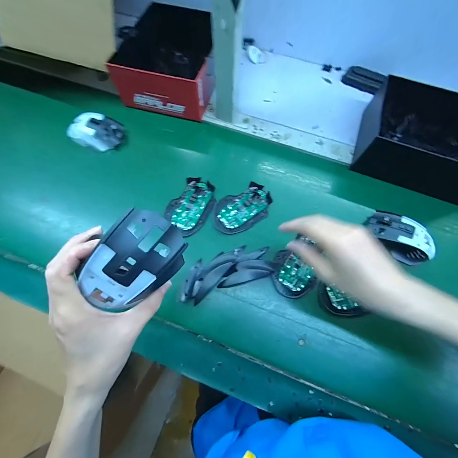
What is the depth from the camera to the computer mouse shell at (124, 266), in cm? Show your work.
Edge pixels: (90, 304), (171, 223)
Physical span across the line of sight ≈ 10.2 cm
Span in the image = √((171 − 90)² + (304 − 223)²) = 115 px
Focal length ≈ 220 px
Depth = focal length × physical span ÷ span in the image = 220 × 10.2 ÷ 115 = 19.5 cm
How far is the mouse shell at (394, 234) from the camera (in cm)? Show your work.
Edge pixels: (377, 211), (426, 262)
Physical span across the line of sight ≈ 12.1 cm
Span in the image = √((426 − 377)² + (262 − 211)²) = 71 px
Depth = focal length × physical span ÷ span in the image = 220 × 12.1 ÷ 71 = 37.5 cm
